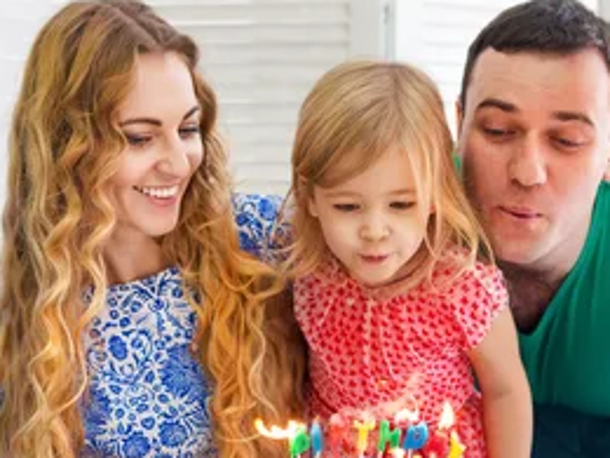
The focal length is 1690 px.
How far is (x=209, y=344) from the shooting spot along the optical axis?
7.72ft

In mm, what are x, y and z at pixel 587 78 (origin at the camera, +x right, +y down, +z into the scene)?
(391, -207, 2330)

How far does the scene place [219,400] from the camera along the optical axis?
7.67 feet

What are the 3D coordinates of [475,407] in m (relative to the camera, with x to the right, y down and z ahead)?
(0.25, 0.26, 2.43)

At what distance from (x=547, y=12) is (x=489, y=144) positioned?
20 centimetres

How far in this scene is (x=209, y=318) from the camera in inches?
93.0

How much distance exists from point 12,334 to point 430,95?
671 millimetres

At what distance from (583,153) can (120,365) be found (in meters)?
0.71

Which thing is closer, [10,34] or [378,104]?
[378,104]

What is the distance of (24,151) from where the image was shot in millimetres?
2420

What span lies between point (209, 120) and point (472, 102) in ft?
1.25

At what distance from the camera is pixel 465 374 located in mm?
2409

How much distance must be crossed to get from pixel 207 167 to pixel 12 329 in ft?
1.18

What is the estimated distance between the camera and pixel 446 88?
11.8ft

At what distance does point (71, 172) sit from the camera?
236 centimetres

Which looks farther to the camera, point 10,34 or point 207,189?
point 10,34

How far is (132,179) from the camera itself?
2.33m

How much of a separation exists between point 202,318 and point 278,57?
1.27 m

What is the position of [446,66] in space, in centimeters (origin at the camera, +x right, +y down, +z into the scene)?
(30, -34, 358)

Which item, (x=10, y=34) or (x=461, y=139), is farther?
(x=10, y=34)

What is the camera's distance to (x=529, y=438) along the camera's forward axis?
2.37 meters
